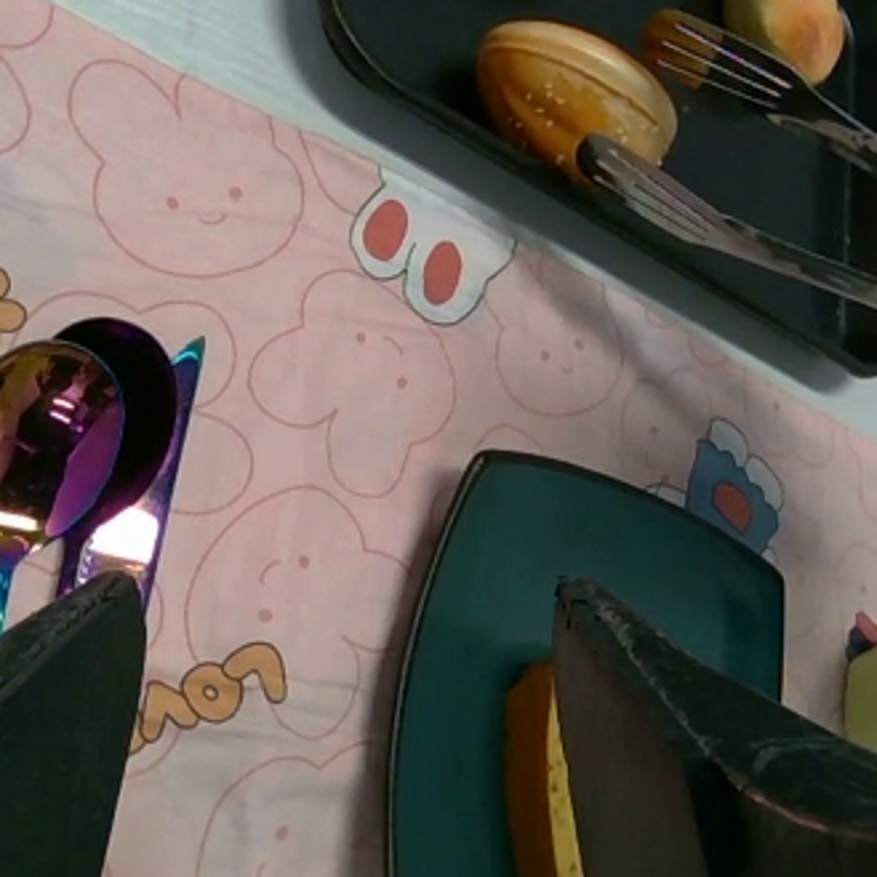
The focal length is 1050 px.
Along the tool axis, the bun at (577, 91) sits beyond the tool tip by 9.5 inches.
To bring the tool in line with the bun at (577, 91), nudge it right.
